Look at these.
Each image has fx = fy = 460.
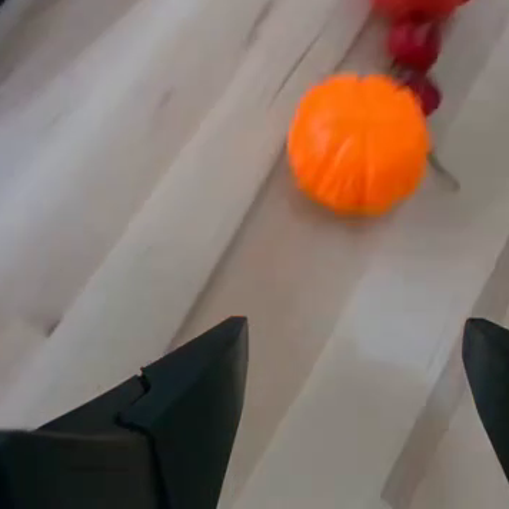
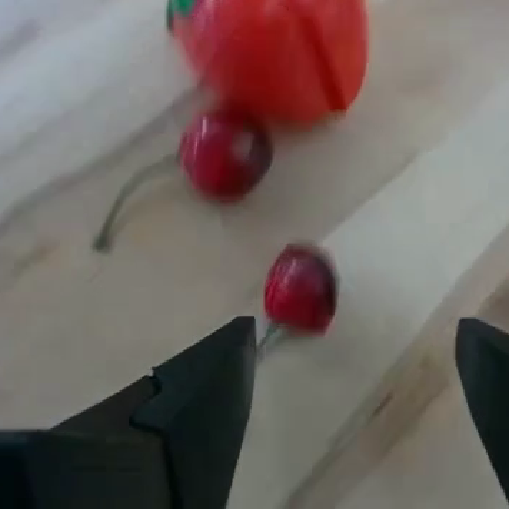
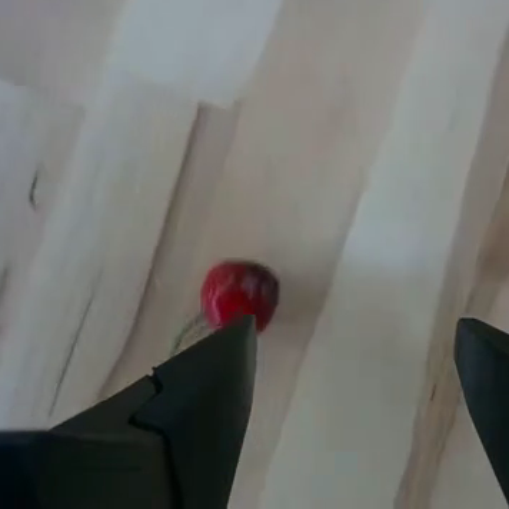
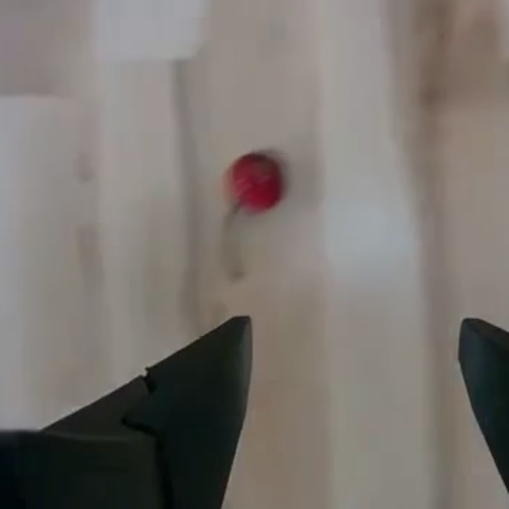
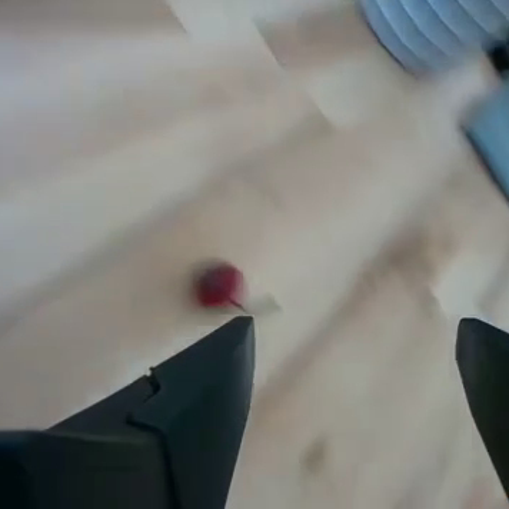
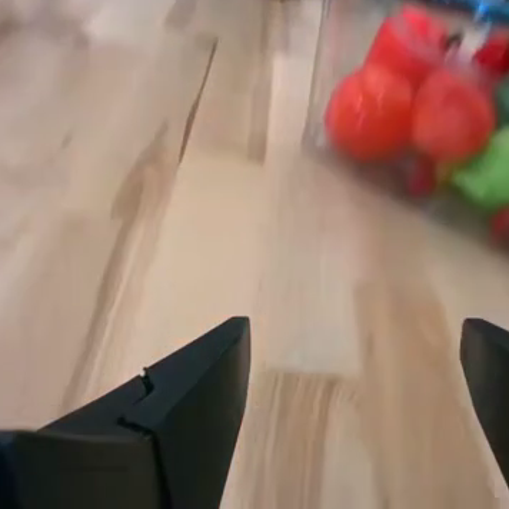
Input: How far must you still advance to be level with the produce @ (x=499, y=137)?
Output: Approximately 0.161 meters.
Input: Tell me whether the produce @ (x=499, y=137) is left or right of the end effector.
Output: Right.
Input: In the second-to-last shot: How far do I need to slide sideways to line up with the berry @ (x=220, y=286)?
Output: Left by 0.054 meters.
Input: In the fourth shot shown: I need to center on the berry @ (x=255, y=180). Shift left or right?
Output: Left.
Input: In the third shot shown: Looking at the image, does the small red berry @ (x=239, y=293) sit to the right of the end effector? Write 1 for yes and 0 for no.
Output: 0
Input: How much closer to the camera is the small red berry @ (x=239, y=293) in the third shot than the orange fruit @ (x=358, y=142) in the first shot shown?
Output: 0.022 meters.
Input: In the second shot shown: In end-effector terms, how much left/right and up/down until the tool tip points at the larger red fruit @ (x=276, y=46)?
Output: Left by 0.018 meters, up by 0.064 meters.
